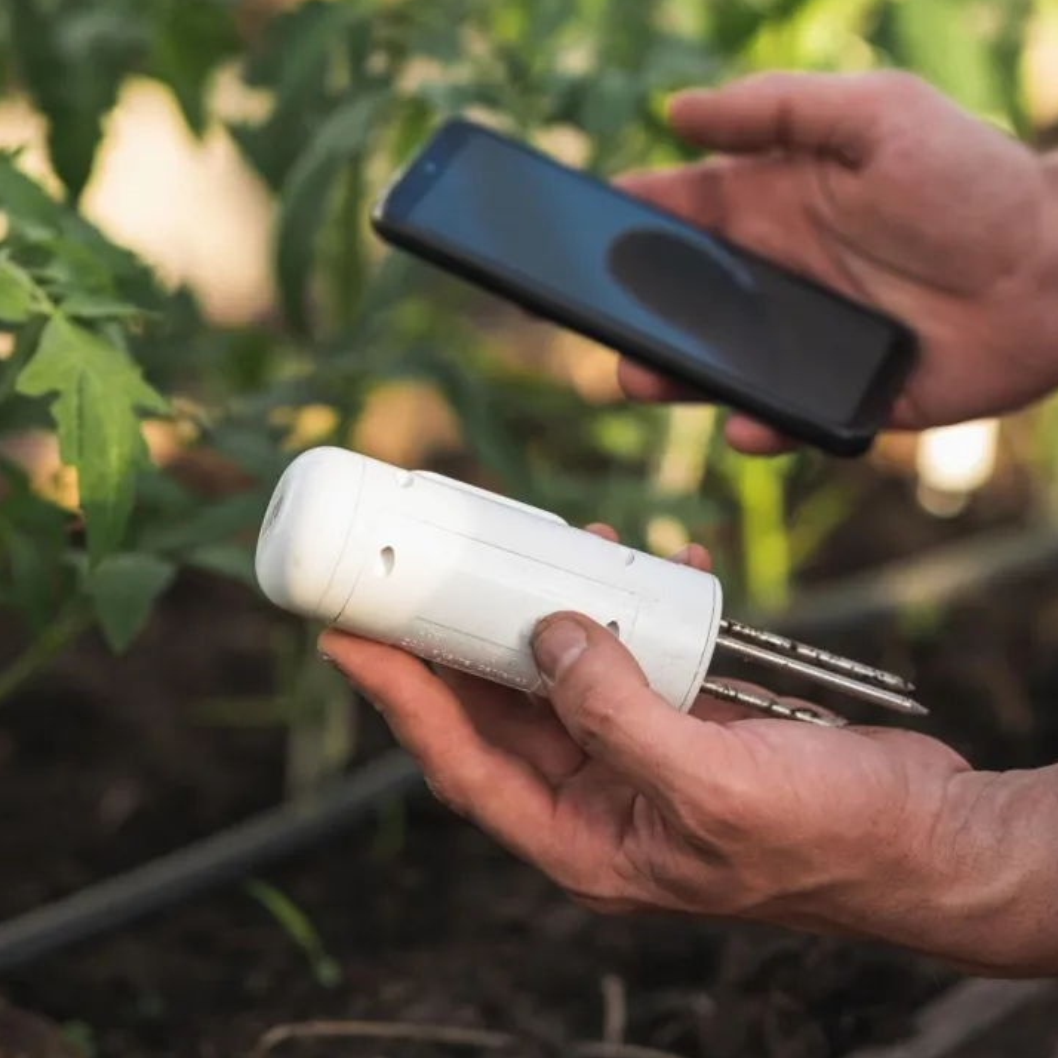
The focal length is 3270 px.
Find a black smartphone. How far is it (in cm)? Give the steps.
Location: (651, 285)
Opposite edges: (400, 174), (897, 397)
Size in the image = √((897 − 400)² + (397 − 174)²) = 545 px
Actual size ≈ 16.5 cm
Distance = focal length × actual size / size in the image = 3270 × 16.5 / 545 = 99.0 cm
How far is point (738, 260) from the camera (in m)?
1.020
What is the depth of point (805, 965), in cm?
98.9
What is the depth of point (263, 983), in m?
1.037
